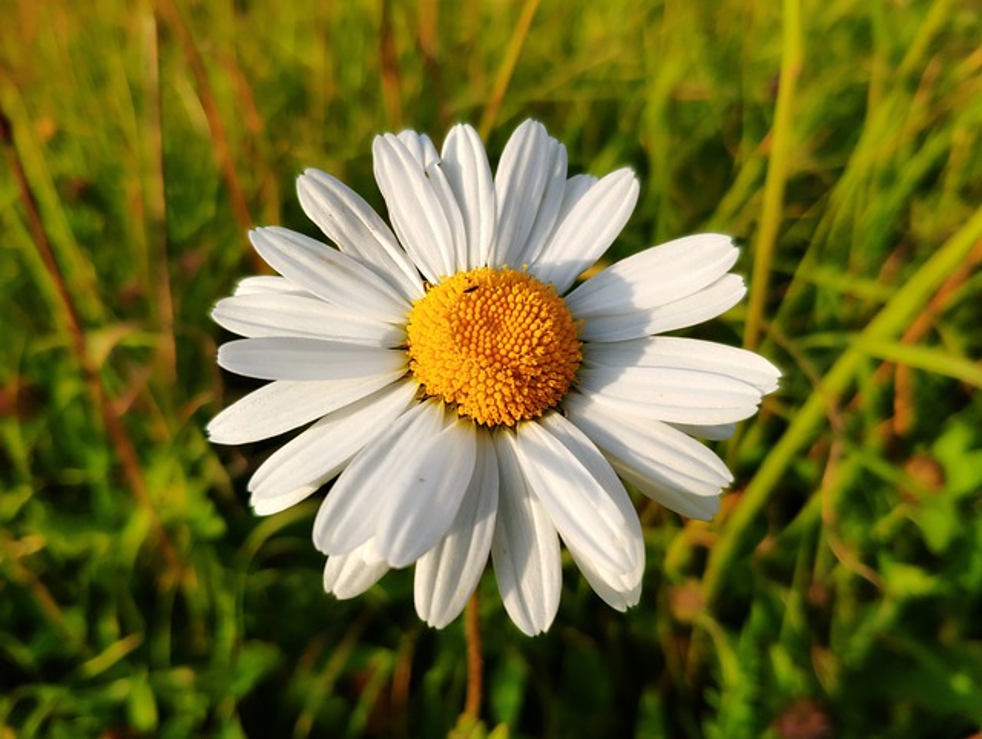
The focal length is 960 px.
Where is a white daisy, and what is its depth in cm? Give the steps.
Pixel: (485, 374)
Edge pixels: (214, 315), (748, 416)
Apparent size = sqrt((748 - 214)^2 + (416 - 315)^2) = 543 px
True size: about 4.8 cm
Distance from the camera = focal length * true size / apparent size = 960 * 4.8 / 543 = 8.5 cm
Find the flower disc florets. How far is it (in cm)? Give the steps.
Pixel: (494, 345)
Edge pixels: (408, 322), (577, 368)
Apparent size = sqrt((577 - 408)^2 + (368 - 322)^2) = 175 px
True size: about 1.6 cm
Distance from the camera = focal length * true size / apparent size = 960 * 1.6 / 175 = 8.8 cm
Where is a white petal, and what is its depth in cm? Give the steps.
Pixel: (523, 546)
Edge pixels: (505, 431), (537, 632)
Apparent size = sqrt((537 - 505)^2 + (632 - 431)^2) = 204 px
True size: about 1.7 cm
Distance from the camera = focal length * true size / apparent size = 960 * 1.7 / 204 = 8.0 cm
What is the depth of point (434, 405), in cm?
8.5
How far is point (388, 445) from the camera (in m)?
0.079
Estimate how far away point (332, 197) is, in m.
0.088
